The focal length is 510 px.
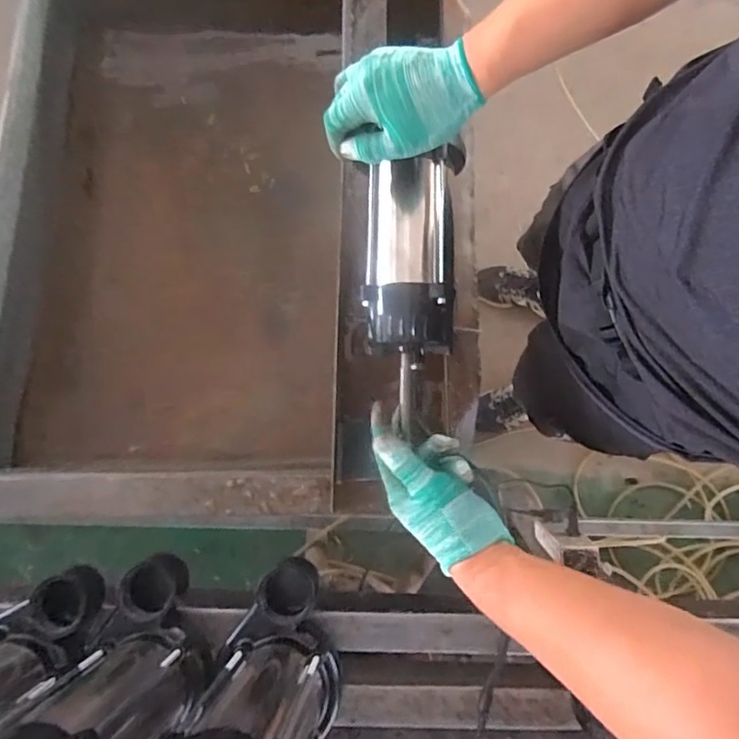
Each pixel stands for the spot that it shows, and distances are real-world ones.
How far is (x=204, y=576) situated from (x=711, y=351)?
4.372 ft

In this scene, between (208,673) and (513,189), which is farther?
(513,189)

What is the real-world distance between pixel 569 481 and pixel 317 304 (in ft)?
2.679

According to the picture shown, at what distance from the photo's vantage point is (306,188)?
0.790 meters

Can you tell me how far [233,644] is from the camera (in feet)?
1.775

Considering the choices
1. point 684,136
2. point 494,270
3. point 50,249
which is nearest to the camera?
point 684,136

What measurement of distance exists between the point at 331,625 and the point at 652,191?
1.650ft

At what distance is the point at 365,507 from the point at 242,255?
1.423 ft

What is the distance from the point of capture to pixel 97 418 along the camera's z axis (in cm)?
80.6

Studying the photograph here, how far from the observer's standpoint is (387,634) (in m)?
0.555

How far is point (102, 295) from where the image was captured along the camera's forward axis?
803 millimetres

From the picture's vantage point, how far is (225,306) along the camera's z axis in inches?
30.71

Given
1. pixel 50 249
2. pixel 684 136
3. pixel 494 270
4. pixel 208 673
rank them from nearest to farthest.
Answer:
pixel 684 136, pixel 208 673, pixel 50 249, pixel 494 270

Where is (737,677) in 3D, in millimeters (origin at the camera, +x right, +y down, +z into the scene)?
(220, 181, 300)

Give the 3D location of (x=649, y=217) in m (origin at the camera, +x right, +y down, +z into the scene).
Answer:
(0.186, -0.102, 0.307)

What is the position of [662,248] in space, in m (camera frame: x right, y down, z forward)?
(0.183, -0.076, 0.290)

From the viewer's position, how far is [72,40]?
77.0 cm

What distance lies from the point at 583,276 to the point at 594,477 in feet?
3.192

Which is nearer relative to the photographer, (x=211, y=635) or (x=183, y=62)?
(x=211, y=635)

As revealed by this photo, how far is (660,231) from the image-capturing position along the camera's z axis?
29.4 centimetres

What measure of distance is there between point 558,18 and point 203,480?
55.2cm

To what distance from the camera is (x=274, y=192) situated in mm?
797
